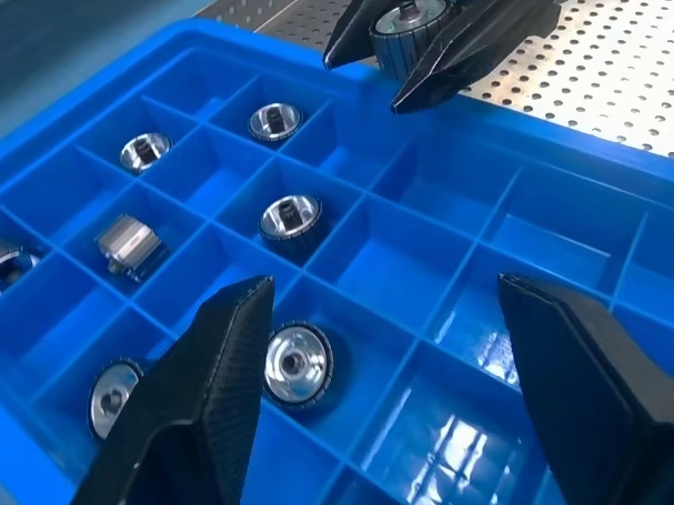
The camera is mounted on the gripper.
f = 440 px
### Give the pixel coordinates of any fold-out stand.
not visible

### Compared with the point at (248, 438), is the point at (549, 64) closer to the camera? True or false?
false

